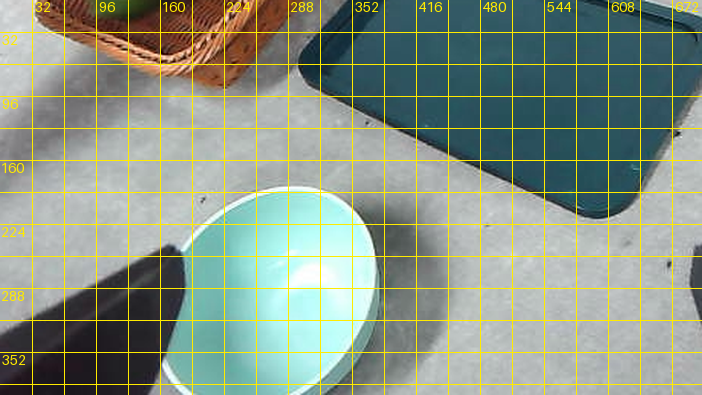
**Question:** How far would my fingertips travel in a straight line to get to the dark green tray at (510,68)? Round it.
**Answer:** 36 centimetres

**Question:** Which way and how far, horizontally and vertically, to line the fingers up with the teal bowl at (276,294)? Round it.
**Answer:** 10 centimetres left, 18 centimetres down

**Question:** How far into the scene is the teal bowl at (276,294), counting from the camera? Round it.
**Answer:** 41 centimetres

